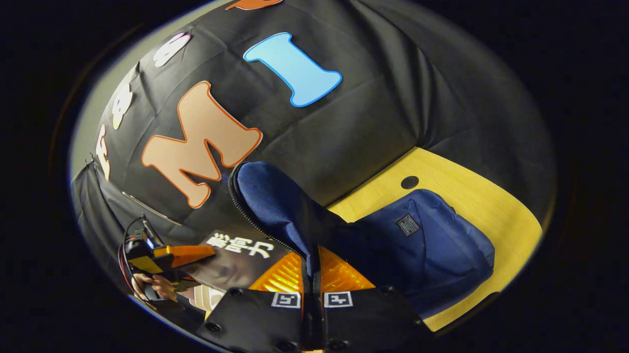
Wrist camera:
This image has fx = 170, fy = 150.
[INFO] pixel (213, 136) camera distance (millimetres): 369
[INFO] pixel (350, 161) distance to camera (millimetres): 476
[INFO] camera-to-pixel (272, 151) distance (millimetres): 422
